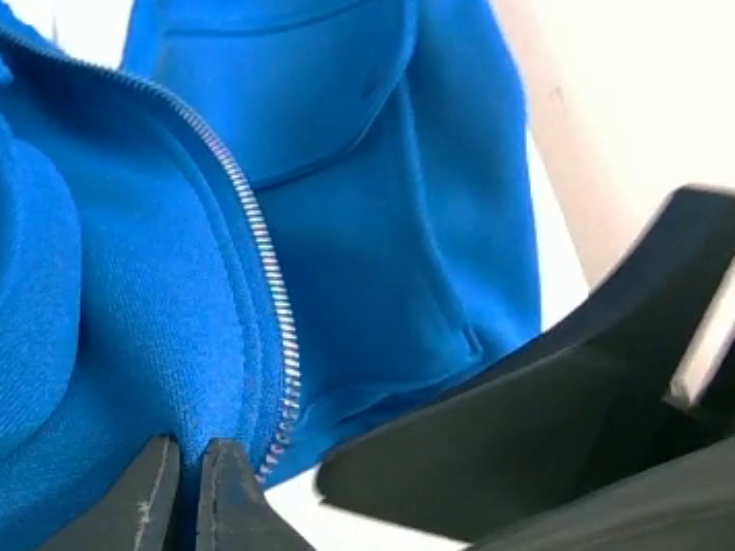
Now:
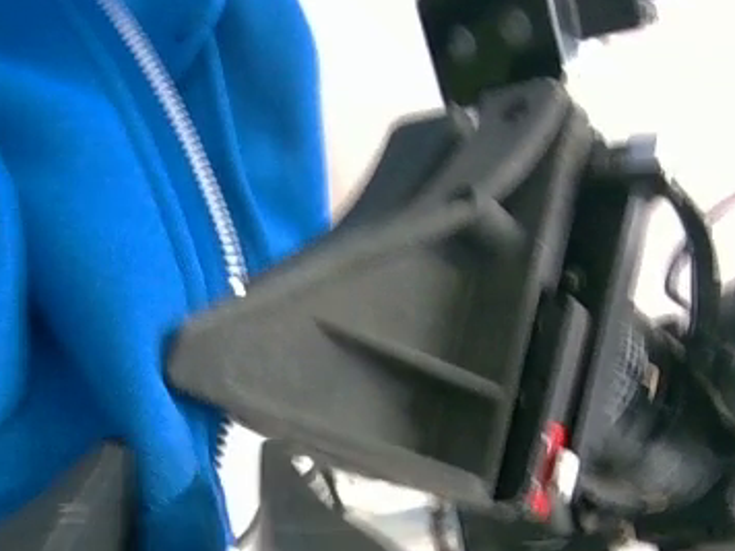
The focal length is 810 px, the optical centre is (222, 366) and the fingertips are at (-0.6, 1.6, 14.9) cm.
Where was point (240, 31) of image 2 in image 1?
[437, 76]
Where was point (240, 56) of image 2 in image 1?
[438, 102]
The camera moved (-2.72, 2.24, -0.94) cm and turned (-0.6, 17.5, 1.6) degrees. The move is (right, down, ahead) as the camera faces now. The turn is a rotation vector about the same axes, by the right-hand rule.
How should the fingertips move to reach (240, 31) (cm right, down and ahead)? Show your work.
Same point in image 1: (437, 76)
Lens distortion: small
With the camera's turn undone = (437, 76) rotated by (0.6, -17.5, -1.6) degrees = (177, 73)
Shift in x = 177 - 240 = -63 px
Pixels from centre = 177 - 222 = -45 px
Depth = (focal length · move right - pixels from centre · move ahead) / shift = (810 · (-2.72) - (-45) · (-0.94)) / (-63) = (-2203.2 - 42.3) / (-63) = -2245.5 / (-63) = 35.6 cm
Right of the camera = (x - centre x) · depth / focal length = (240 - 222) · 35.6 / 810 = 0.8 cm
Down from the camera = (y - centre y) · depth / focal length = (31 - 366) · 35.6 / 810 = -14.7 cm
From the fingertips = (right, down, depth) - fingertips = (0.8, -14.7, 35.6) - (-0.6, 1.6, 14.9) = (1.4, -16.3, 20.7) cm
Between the fingers? no
